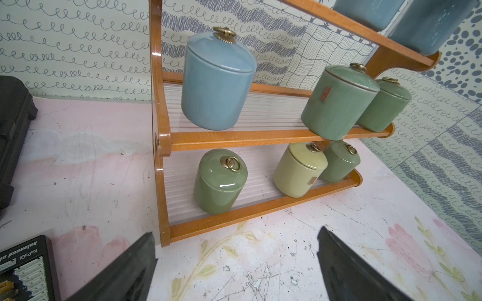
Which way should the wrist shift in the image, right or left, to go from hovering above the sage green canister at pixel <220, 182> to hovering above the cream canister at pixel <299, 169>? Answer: Right.
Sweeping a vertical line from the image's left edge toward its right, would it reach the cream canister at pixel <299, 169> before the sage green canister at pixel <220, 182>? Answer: No.
